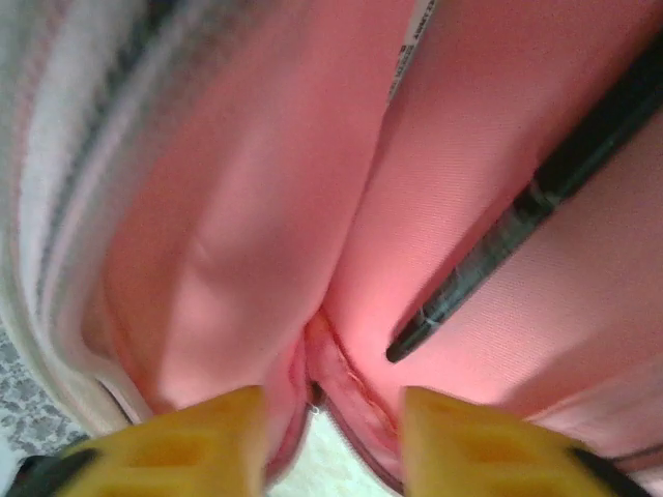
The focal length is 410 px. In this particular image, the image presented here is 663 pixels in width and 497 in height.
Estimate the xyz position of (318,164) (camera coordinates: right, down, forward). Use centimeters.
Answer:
(-0.3, -1.9, 8.8)

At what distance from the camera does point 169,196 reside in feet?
0.250

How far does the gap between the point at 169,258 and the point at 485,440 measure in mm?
69

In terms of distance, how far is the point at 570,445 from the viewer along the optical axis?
2.54 inches

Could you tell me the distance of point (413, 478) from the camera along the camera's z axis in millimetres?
83

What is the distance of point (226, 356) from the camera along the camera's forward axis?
97 mm

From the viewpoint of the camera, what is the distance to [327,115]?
0.085 meters

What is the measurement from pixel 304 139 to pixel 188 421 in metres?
0.058

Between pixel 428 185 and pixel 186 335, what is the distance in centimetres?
6.4

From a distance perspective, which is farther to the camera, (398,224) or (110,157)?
(398,224)

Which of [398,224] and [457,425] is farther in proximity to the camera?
[398,224]

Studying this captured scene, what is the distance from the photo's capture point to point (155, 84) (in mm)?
61

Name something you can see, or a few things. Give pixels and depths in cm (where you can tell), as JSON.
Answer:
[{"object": "backpack", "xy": [228, 207], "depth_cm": 8.3}, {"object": "pen", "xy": [519, 216]}]

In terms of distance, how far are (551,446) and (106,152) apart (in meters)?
0.085

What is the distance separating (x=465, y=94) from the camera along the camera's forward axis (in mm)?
80

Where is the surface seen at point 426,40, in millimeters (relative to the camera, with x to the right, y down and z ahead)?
(19, -43, 82)

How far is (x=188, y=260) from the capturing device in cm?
8.5
